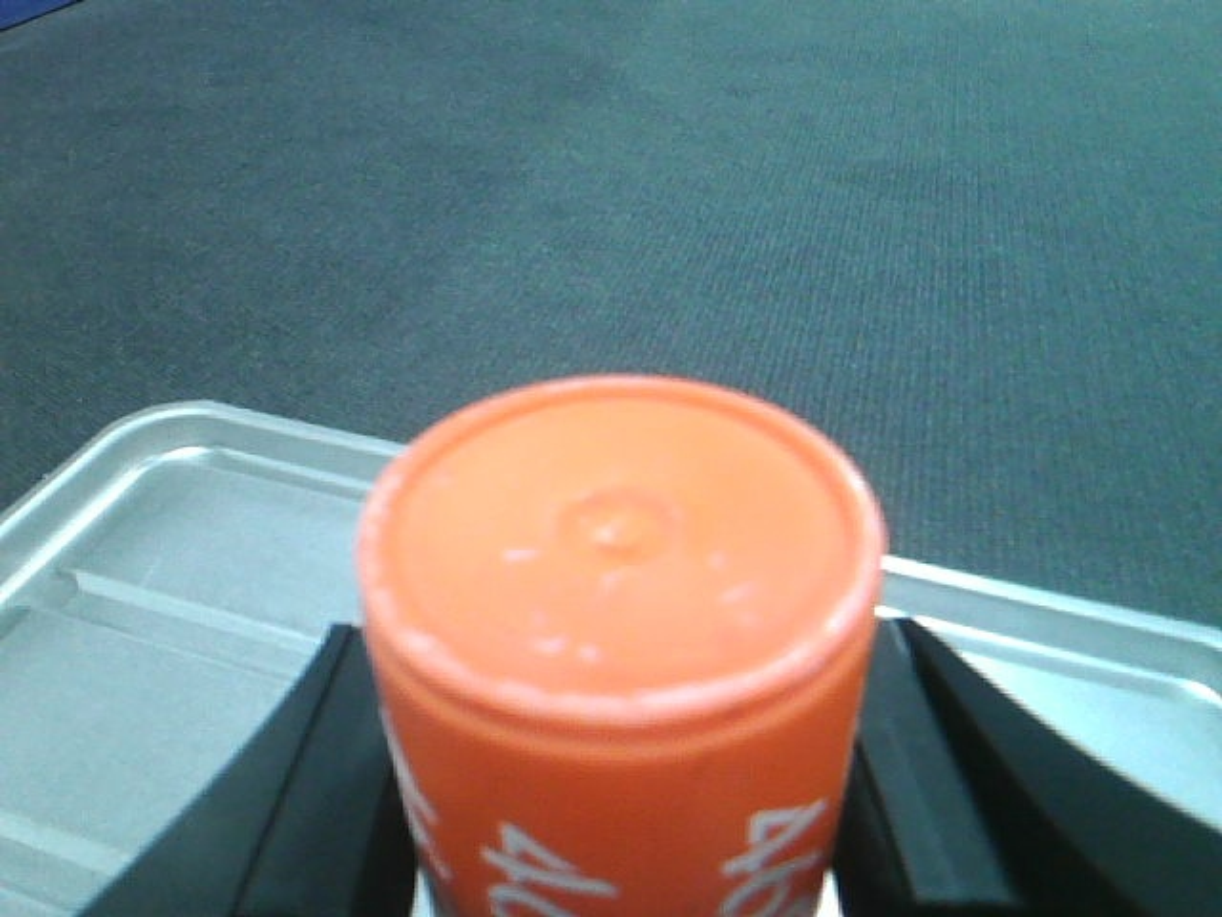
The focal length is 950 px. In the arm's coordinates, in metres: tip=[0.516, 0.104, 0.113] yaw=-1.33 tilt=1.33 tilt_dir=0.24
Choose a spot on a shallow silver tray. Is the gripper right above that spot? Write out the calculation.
Shallow silver tray: at (176, 568)
Going straight down, the gripper lands at: (613, 662)
Gap right in the picture ≈ -0.082 m
Gap up in the picture ≈ 0.051 m
Picture right, in the arm's axes = (cos(yaw), sin(yaw)) = (cos(-1.33), sin(-1.33)) = (0.238, -0.971)
Picture up, in the arm's axes = (-sin(yaw), cos(yaw)) = (0.971, 0.238)
Move = gap right × picture right + gap up × picture up = -0.082 × (0.238, -0.971) + 0.051 × (0.971, 0.238) = (0.030, 0.092) m
Target = tip + move = (0.516, 0.104) + (0.030, 0.092) = (0.546, 0.196) m
Distance to move = √(0.030² + 0.092²) = 0.097 m
Lined up (within 0.02 m)? 0.097 ≥ 0.02, so no
